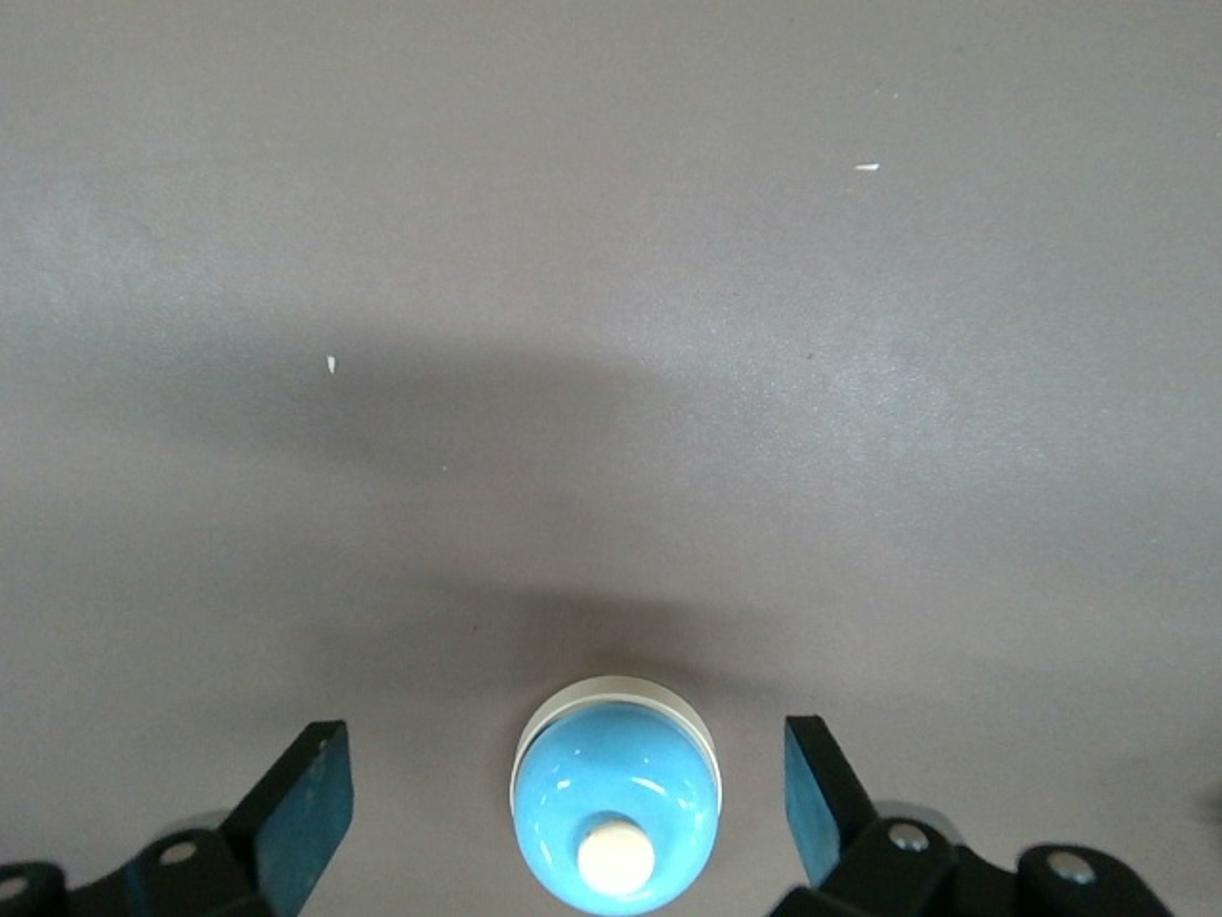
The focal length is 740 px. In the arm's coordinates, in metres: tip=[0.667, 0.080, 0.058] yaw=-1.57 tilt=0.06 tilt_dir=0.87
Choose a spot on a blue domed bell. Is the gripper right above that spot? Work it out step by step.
Blue domed bell: pixel (615, 795)
Where the gripper would land: (586, 644)
Error right in the image: about 0.009 m
Error up in the image: about -0.030 m
Image right, in the arm's axes = (cos(yaw), sin(yaw)) = (cos(-1.57), sin(-1.57)) = (0.001, -1.000)
Image up, in the arm's axes = (-sin(yaw), cos(yaw)) = (1.000, 0.001)
Move = error right * image right + error up * image up = 0.009 * (0.001, -1.000) + (-0.030) * (1.000, 0.001) = (-0.030, -0.009) m
Target = tip + move = (0.667, 0.080) + (-0.030, -0.009) = (0.637, 0.071) m
Distance to move = sqrt((-0.030)^2 + (-0.009)^2) = 0.031 m
Lined up (within 0.02 m)? 0.031 >= 0.02, so no
